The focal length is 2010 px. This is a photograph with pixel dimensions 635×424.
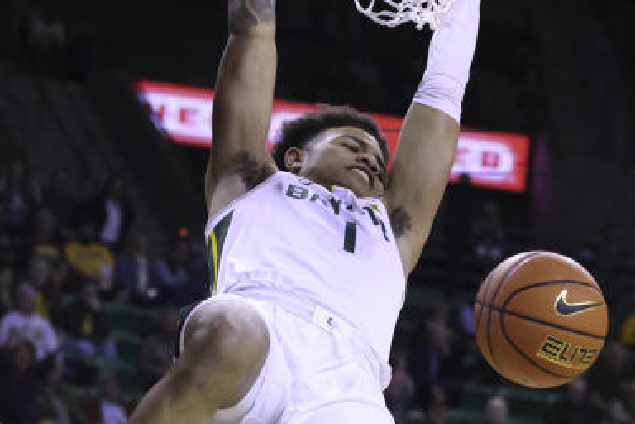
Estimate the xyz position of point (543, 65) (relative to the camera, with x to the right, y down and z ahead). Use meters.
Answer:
(2.53, -1.64, 22.58)

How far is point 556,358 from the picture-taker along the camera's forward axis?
5423mm

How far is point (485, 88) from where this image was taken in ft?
71.6

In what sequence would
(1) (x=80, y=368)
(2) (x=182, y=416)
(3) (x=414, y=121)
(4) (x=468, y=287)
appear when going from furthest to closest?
(4) (x=468, y=287)
(1) (x=80, y=368)
(3) (x=414, y=121)
(2) (x=182, y=416)

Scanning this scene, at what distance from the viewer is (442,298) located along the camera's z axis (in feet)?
60.1

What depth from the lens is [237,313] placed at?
4501 mm

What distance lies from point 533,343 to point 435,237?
14.9 metres

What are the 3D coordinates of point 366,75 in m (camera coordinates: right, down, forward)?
(0.51, -1.41, 20.96)

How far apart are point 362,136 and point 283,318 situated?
81cm

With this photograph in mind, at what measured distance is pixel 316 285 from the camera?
4.81m

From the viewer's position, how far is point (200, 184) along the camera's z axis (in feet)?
65.2

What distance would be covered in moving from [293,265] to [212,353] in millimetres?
490

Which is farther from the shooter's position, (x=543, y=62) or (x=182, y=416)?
(x=543, y=62)

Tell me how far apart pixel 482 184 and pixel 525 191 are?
0.51 m

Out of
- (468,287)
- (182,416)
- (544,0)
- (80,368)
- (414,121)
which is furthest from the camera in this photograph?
(544,0)

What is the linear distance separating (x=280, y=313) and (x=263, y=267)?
0.19m

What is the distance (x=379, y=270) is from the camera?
4963mm

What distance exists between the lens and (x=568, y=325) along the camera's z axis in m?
5.44

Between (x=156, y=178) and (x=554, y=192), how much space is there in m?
4.55

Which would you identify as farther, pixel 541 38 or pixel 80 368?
pixel 541 38

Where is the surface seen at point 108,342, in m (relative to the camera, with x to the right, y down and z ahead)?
(-1.64, 1.02, 15.72)

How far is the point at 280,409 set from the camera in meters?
4.54
